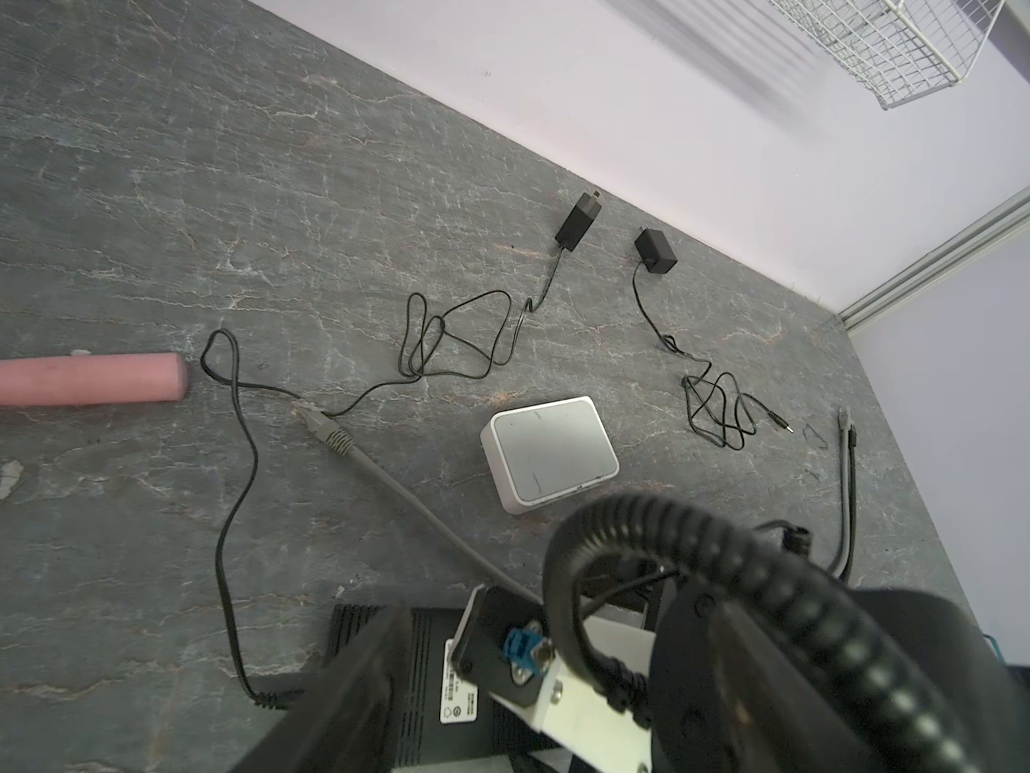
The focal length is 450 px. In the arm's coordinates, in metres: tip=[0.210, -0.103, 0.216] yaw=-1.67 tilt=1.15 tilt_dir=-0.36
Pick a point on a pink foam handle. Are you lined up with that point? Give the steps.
Pink foam handle: at (45, 382)
Where the gripper would land if it went straight down: (355, 688)
Offset right in the image ≈ -0.175 m
Offset up in the image ≈ 0.113 m
Image right, in the arm's axes = (cos(yaw), sin(yaw)) = (cos(-1.67), sin(-1.67)) = (-0.099, -0.995)
Image up, in the arm's axes = (-sin(yaw), cos(yaw)) = (0.995, -0.099)
Move = offset right × image right + offset up × image up = -0.175 × (-0.099, -0.995) + 0.113 × (0.995, -0.099) = (0.130, 0.163) m
New position = tip + move = (0.210, -0.103) + (0.130, 0.163) = (0.340, 0.060) m
Length of the move = √(0.130² + 0.163²) = 0.208 m
Lined up (within 0.02 m)? 0.208 ≥ 0.02, so no
